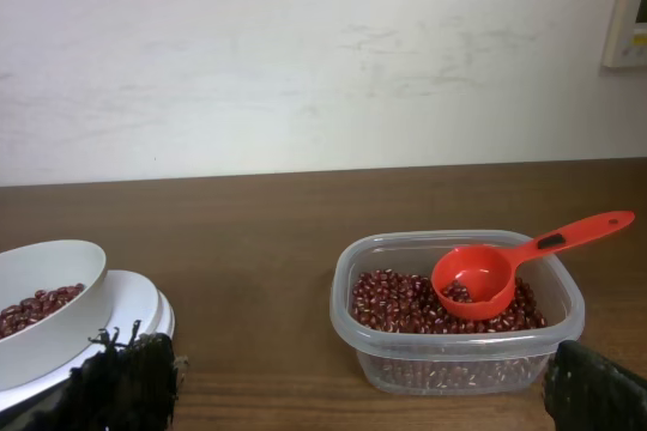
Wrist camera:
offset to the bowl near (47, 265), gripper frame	left by 10.4 inches / down by 3.8 inches / forward by 7.7 inches
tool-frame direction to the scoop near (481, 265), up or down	down
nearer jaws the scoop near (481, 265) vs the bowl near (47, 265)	the scoop
